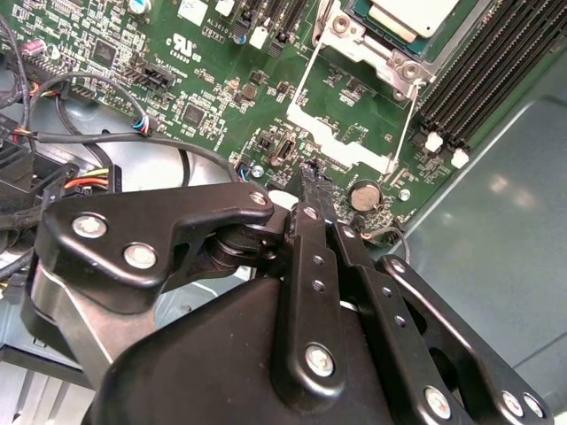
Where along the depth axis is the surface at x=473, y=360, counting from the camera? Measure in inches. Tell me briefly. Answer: The range from the camera to the surface at x=473, y=360 is 3.6 inches.
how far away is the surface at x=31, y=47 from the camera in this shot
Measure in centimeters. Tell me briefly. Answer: From where the picture was taken, the surface at x=31, y=47 is about 19.2 centimeters away.
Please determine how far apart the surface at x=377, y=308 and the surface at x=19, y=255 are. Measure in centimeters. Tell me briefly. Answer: The surface at x=377, y=308 and the surface at x=19, y=255 are 17.7 centimeters apart.
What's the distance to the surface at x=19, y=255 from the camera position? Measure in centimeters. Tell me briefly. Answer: Looking through the camera, the surface at x=19, y=255 is about 17.3 centimeters away.
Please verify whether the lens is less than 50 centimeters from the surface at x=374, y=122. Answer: yes
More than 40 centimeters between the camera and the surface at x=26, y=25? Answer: no
